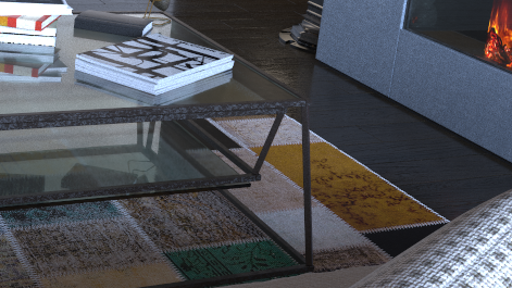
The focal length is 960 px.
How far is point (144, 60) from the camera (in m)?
2.149
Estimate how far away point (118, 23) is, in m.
2.473
